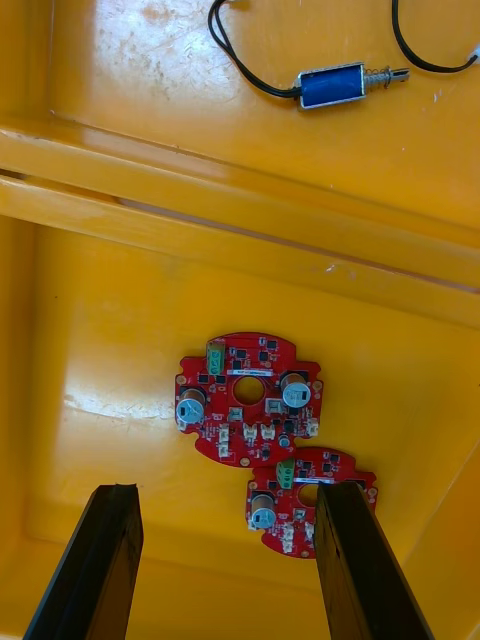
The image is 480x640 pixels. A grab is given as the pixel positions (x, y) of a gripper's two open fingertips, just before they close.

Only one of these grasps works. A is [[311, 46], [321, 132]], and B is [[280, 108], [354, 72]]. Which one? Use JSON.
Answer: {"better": "A", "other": "too_narrow"}

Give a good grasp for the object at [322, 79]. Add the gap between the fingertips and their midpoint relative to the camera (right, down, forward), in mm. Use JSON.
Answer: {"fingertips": [[321, 134], [325, 40]], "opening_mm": 40, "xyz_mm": [44, -106, 186]}

